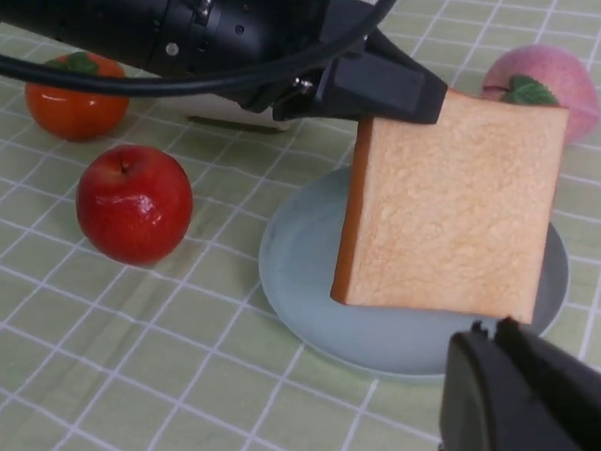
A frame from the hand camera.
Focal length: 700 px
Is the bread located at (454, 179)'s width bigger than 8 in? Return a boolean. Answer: false
